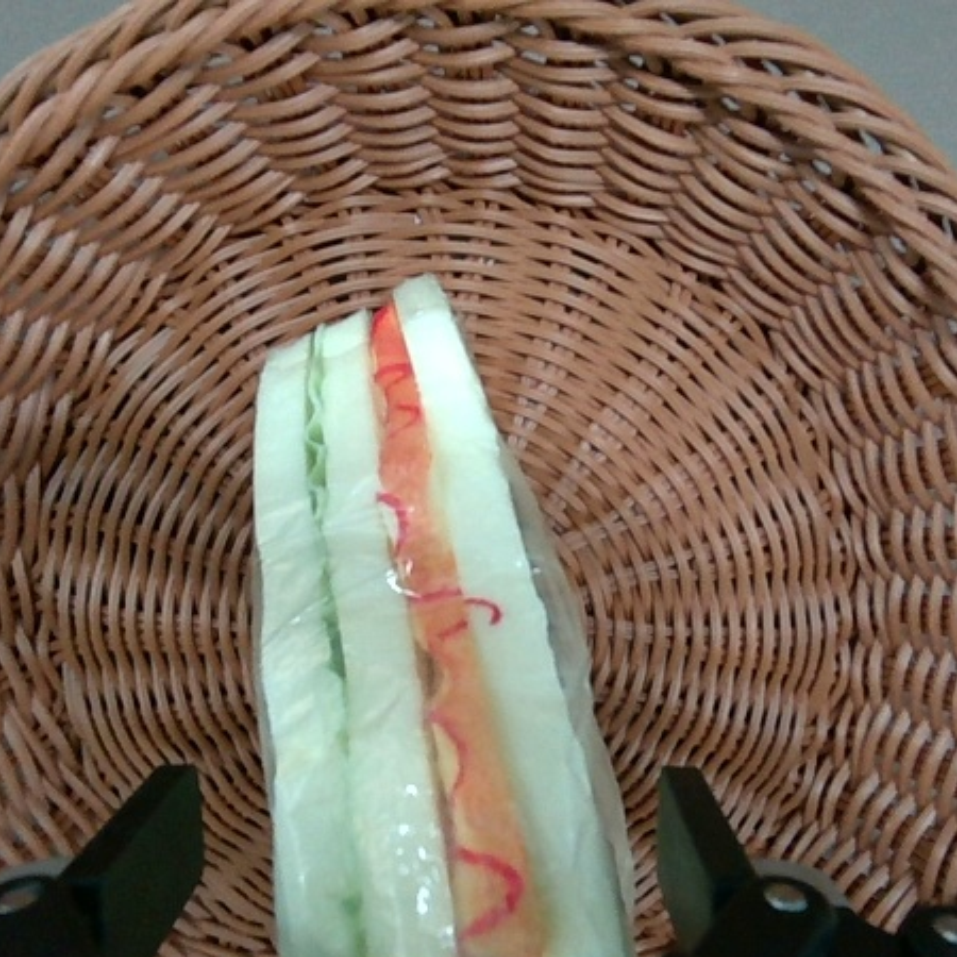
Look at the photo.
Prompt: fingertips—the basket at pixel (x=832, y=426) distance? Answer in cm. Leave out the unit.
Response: 13

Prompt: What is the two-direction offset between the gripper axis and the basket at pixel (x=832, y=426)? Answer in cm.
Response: 10 to the right, 7 up

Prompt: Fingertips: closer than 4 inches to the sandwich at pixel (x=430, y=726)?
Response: yep

